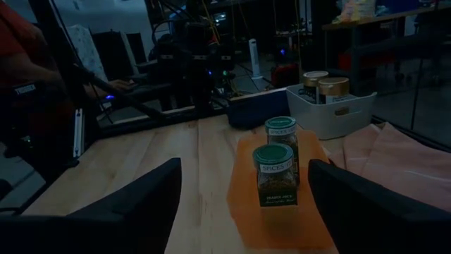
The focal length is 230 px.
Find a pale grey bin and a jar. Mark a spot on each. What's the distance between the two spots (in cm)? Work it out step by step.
Pale grey bin: at (315, 116), depth ~ 47.0 cm
Jar: at (273, 155), depth ~ 24.6 cm
Difference across the image ~ 14.1 cm
Depth difference = 47.0 - 24.6 = 22.4 cm
Straight-line distance = sqrt(difference across the image**2 + depth difference**2) = sqrt(14.1**2 + 22.4**2) = 26.5 cm
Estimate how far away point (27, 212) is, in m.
0.420
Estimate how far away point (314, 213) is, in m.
0.240
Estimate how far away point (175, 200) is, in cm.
9.6
